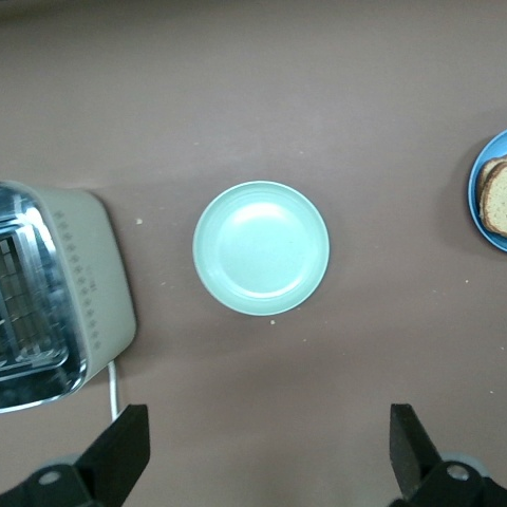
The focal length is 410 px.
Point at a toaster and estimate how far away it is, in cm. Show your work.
Position in the image: (45, 311)
Edge pixels: (45, 188), (45, 402)
Apparent size = 402 − 188 = 214 px
Real size ≈ 24.2 cm
Distance from the camera = focal length × real size / apparent size = 410 × 24.2 / 214 = 46.4 cm
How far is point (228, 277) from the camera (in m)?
0.623
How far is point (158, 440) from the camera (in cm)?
65.4
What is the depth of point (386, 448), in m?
0.673
